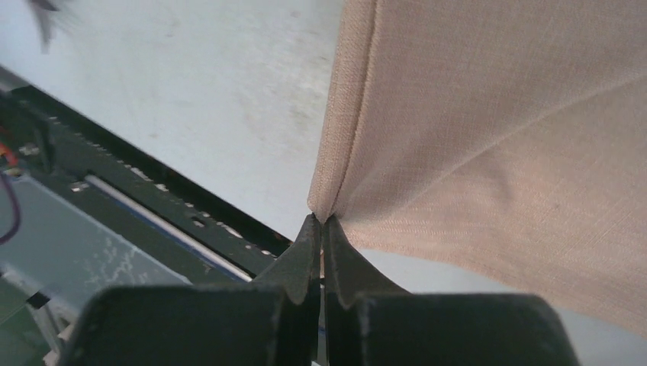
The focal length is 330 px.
| depth of the fabric at 496,130 (cm) | 15.4 |
| the point at 281,48 camera distance (cm) | 18.2 |
| the point at 281,48 → the fabric at 496,130 length (cm) | 11.9 |
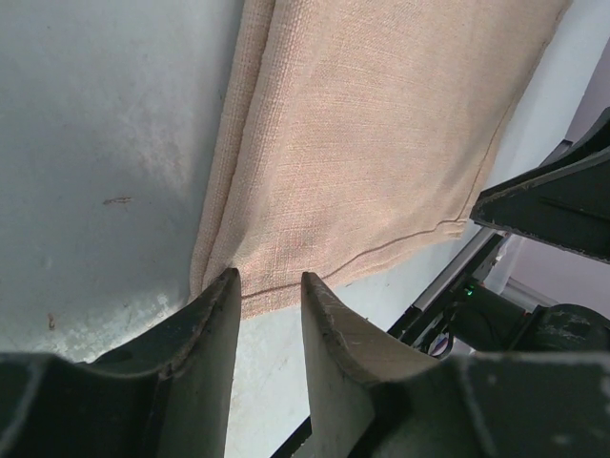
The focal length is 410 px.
| depth of the point at 53,264 (cm) | 9.7 |
| the cloth at 368,143 camera distance (cm) | 17.7 |
| the point at 143,232 → the cloth at 368,143 length (cm) | 10.4 |
